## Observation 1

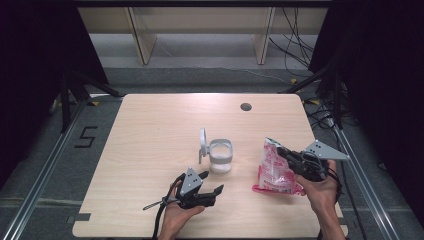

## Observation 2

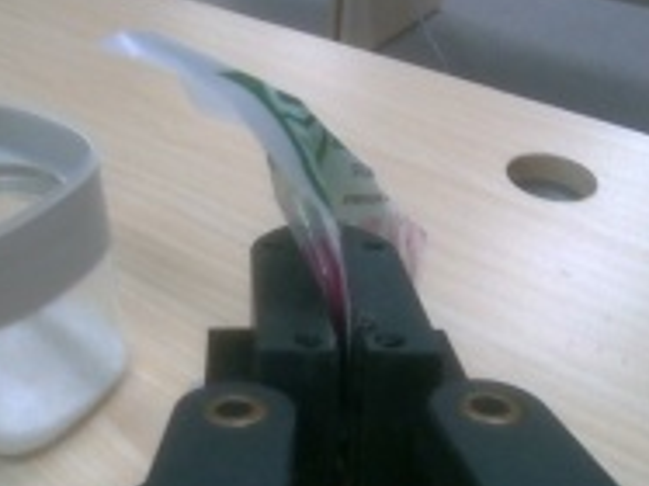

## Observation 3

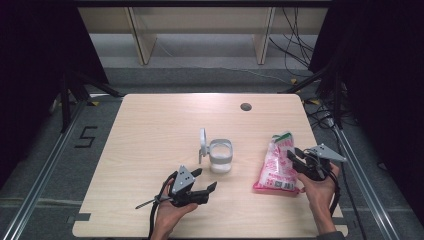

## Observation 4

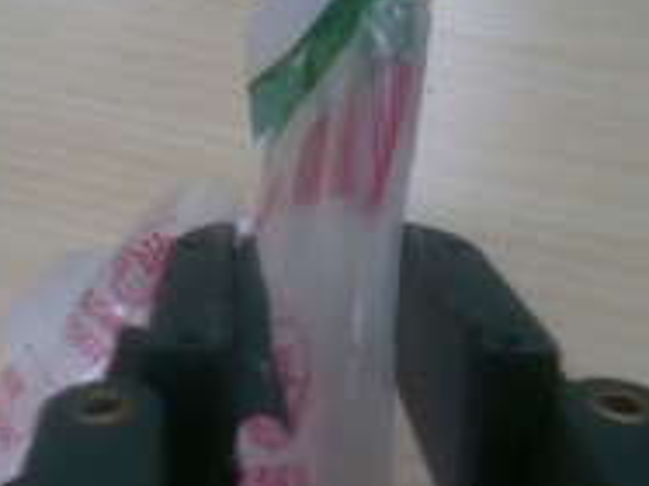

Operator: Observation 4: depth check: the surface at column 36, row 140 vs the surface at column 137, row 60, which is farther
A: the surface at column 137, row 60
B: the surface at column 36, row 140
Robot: A
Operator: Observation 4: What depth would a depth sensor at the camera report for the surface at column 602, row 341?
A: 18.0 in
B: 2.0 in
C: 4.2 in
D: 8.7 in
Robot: D
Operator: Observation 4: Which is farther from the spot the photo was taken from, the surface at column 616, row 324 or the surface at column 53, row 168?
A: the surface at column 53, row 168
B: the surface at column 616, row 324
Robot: A
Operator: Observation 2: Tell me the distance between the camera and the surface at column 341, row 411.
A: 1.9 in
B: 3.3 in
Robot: B
